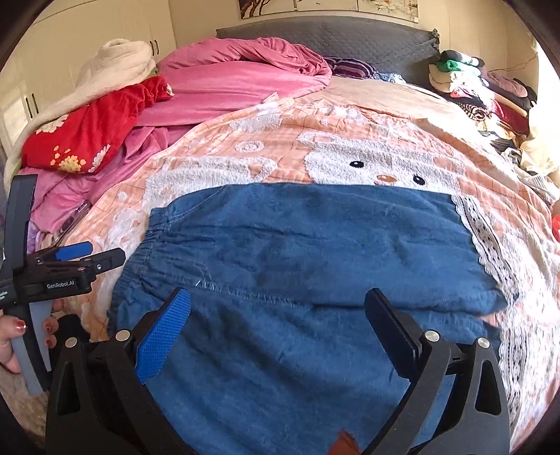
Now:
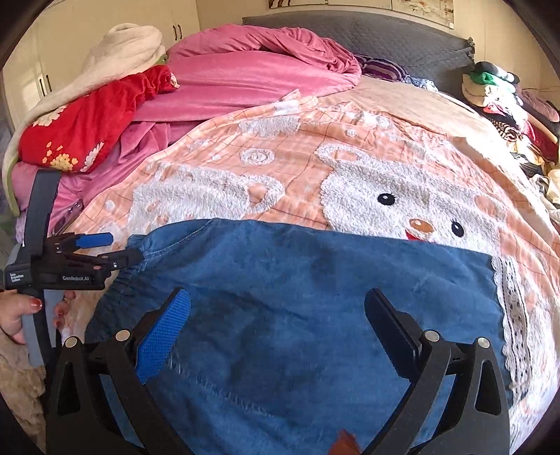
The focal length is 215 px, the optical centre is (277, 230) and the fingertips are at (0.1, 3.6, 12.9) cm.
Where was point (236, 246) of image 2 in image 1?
[247, 198]
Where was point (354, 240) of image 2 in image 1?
[334, 187]
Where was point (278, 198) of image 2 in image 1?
[273, 169]
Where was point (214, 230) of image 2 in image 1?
[228, 191]
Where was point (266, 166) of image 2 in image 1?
[258, 152]
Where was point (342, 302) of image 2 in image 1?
[331, 227]
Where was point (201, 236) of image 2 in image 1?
[217, 196]
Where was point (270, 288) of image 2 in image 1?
[276, 221]
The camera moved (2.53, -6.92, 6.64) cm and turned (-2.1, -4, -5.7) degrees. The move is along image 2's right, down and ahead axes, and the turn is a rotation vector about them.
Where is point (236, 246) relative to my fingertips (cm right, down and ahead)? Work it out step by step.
Same point in image 1: (247, 198)
Lens distortion: small
With the camera's turn undone = (247, 198) rotated by (2.1, 4, 5.7) degrees = (266, 188)
Parallax in y = 188 - 246 = -58 px
Pixels from centre = 188 - 230 = -42 px
Depth = (focal length * move down - pixels from centre * move ahead) / parallax = (215 * (-6.92) - (-42) * 6.64) / (-58) = (-1487.8 - (-278.88)) / (-58) = -1208.92 / (-58) = 20.8 cm
Right of the camera = (x - centre x) * depth / focal length = (236 - 277) * 20.8 / 215 = -4.0 cm
Down from the camera = (y - centre y) * depth / focal length = (246 - 230) * 20.8 / 215 = 1.5 cm
Offset = (right, down, depth) - fingertips = (-4.0, 1.5, 20.8) - (0.1, 3.6, 12.9) = (-4.1, -2.1, 7.9) cm
Would the fingertips close on that exact spot? no
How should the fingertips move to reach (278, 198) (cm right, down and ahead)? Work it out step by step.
Same point in image 1: (273, 169)
Lens distortion: small
With the camera's turn undone = (273, 169) rotated by (2.1, 4, 5.7) degrees = (295, 161)
Parallax in y = 161 - 198 = -37 px
Pixels from centre = 161 - 230 = -69 px
Depth = (focal length * move down - pixels from centre * move ahead) / parallax = (215 * (-6.92) - (-69) * 6.64) / (-37) = (-1487.8 - (-458.16)) / (-37) = -1029.64 / (-37) = 27.8 cm
Right of the camera = (x - centre x) * depth / focal length = (278 - 277) * 27.8 / 215 = 0.1 cm
Down from the camera = (y - centre y) * depth / focal length = (198 - 230) * 27.8 / 215 = -4.1 cm
Offset = (right, down, depth) - fingertips = (0.1, -4.1, 27.8) - (0.1, 3.6, 12.9) = (0.0, -7.7, 14.9) cm
Would the fingertips close on that exact spot? no
